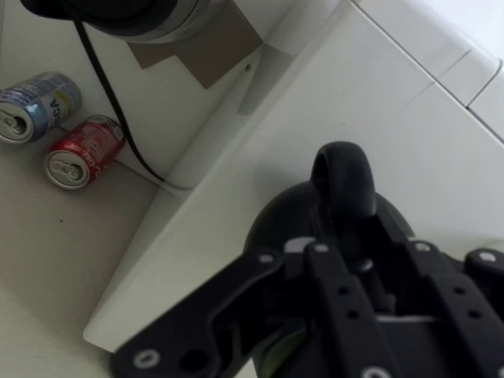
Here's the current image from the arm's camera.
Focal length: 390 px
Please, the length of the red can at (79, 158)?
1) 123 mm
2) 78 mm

1

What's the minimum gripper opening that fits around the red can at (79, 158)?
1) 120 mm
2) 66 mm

2

